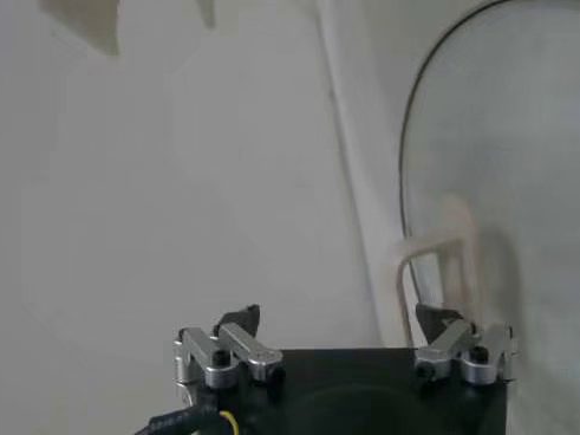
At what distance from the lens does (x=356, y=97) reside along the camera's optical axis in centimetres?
42.4

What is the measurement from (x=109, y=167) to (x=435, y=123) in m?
0.41

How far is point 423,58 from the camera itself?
0.25 m

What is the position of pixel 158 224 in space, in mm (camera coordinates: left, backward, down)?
(172, -525, 9)

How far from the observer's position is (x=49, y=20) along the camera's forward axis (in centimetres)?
47.4

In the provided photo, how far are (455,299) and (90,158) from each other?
0.45 meters

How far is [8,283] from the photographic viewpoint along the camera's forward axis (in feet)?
1.70

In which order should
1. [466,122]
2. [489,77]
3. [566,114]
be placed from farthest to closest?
1. [466,122]
2. [489,77]
3. [566,114]

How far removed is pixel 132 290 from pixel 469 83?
0.48 m

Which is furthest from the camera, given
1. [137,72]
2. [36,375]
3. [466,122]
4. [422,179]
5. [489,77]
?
[36,375]

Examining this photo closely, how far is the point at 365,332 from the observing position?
581 millimetres

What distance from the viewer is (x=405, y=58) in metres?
0.28

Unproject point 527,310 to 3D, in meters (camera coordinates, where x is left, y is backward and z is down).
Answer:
(-0.128, -0.200, 0.050)

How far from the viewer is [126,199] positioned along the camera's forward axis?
51.5 cm

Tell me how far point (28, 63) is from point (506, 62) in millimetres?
520

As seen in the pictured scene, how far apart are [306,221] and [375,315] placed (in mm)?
178

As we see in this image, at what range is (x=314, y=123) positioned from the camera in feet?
1.73

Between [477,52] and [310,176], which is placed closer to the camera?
[477,52]

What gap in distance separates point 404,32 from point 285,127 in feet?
0.88

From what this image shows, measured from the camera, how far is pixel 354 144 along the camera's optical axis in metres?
0.47

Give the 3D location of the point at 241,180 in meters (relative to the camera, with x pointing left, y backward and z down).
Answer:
(0.064, -0.528, -0.049)

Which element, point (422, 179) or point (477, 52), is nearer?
point (477, 52)

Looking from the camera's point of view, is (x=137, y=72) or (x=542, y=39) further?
(x=137, y=72)
